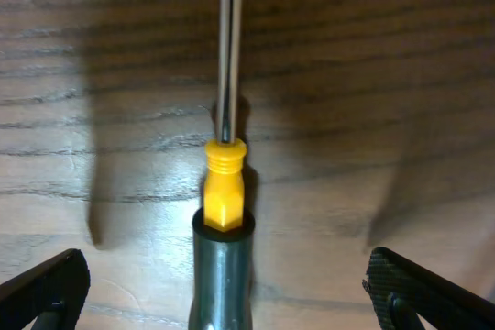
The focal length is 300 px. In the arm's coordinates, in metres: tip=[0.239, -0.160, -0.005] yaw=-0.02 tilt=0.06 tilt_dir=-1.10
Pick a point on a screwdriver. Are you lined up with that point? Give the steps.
Screwdriver: at (223, 223)
Where the gripper would land: (221, 272)
Offset right in the image ≈ 0.001 m
Offset up in the image ≈ 0.023 m
Image right, in the arm's axes = (cos(yaw), sin(yaw)) = (cos(-0.02), sin(-0.02)) = (1.000, -0.020)
Image up, in the arm's axes = (-sin(yaw), cos(yaw)) = (0.020, 1.000)
Move = offset right · image right + offset up · image up = 0.001 · (1.000, -0.020) + 0.023 · (0.020, 1.000) = (0.001, 0.023) m
New position = tip + move = (0.239, -0.160) + (0.001, 0.023) = (0.240, -0.137) m
Length of the move = √(0.001² + 0.023²) = 0.023 m
Lined up (within 0.02 m)? 0.023 ≥ 0.02, so no
